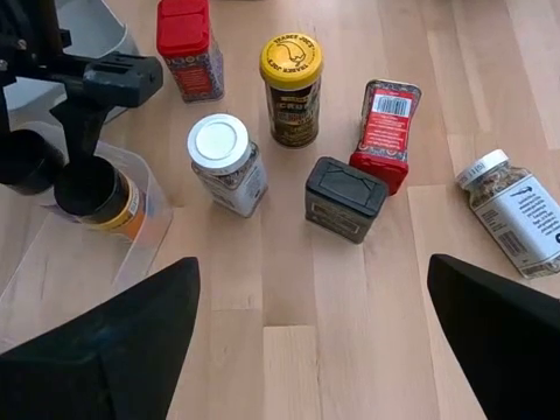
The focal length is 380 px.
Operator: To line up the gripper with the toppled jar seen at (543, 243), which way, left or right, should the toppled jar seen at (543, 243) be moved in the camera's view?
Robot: left
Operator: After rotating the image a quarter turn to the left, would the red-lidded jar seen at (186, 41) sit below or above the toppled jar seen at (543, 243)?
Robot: below
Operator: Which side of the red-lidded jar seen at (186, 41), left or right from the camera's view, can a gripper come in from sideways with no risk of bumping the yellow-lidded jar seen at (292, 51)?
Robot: left
